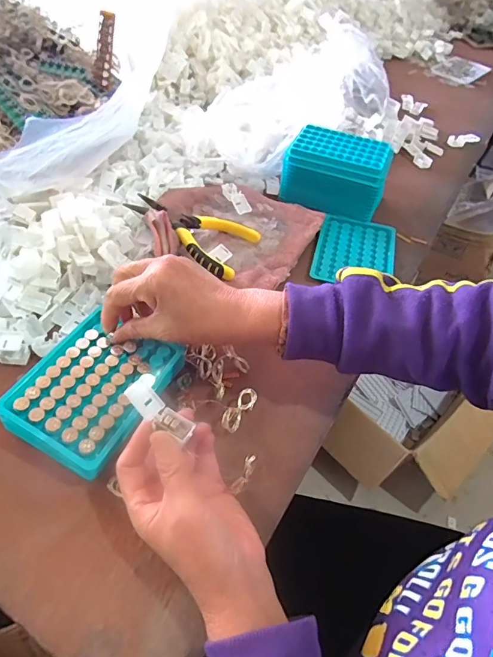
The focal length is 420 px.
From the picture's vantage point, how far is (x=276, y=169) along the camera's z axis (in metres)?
0.61

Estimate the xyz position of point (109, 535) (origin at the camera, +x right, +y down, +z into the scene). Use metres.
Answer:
(-0.102, 0.154, 0.311)

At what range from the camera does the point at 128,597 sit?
28.6cm

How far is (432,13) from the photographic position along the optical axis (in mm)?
1122

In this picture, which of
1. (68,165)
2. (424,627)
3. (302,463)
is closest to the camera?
(424,627)

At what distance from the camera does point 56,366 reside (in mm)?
350

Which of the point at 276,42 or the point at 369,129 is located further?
the point at 276,42

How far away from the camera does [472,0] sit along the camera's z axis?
1.13 metres

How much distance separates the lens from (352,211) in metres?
0.57

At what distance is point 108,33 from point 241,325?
1.536ft

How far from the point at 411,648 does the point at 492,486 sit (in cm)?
106.9

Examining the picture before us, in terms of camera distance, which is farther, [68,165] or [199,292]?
[68,165]

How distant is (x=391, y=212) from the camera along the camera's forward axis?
1.975 feet

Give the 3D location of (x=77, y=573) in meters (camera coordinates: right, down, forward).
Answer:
(-0.119, 0.173, 0.295)

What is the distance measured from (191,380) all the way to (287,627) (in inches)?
8.22

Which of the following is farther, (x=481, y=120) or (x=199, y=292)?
(x=481, y=120)

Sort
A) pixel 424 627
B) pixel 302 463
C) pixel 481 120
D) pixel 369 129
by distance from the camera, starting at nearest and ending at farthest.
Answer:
pixel 424 627
pixel 302 463
pixel 369 129
pixel 481 120

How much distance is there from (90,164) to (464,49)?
3.528 ft

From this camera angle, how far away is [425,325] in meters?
0.32

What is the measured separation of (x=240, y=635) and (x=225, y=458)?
128 mm

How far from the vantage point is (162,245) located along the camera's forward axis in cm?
43.0

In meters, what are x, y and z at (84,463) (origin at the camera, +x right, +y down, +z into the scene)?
(-0.122, 0.102, 0.316)

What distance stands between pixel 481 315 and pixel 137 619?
322mm
